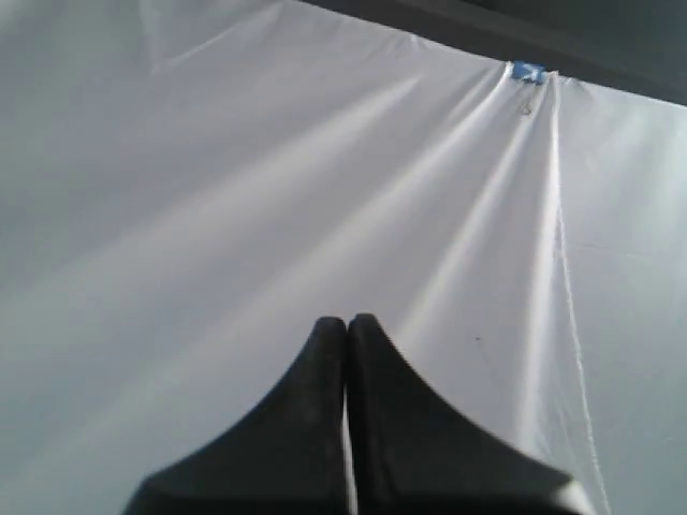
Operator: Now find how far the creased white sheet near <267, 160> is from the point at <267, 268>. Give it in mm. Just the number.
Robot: 164
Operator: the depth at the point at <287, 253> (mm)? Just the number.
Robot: 685
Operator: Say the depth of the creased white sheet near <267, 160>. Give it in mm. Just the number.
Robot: 743
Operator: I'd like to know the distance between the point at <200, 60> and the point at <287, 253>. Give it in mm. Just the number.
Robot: 335
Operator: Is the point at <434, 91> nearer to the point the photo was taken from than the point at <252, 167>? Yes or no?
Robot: No.
